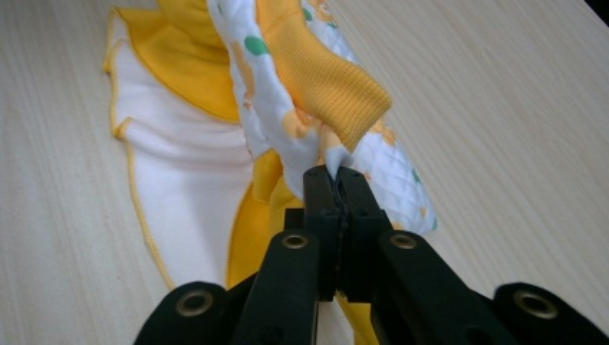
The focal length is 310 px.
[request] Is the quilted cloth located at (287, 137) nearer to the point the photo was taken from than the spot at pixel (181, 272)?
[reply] yes
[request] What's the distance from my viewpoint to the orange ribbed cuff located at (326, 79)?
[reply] The orange ribbed cuff located at (326, 79) sits about 9.4 centimeters away.
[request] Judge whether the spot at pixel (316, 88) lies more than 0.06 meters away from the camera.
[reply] yes
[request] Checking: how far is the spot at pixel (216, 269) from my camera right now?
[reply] Maybe 17.7 centimeters.
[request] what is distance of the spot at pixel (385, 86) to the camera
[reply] 24.8 centimeters.
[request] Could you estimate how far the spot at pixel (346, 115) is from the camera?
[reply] Approximately 9.3 centimeters.
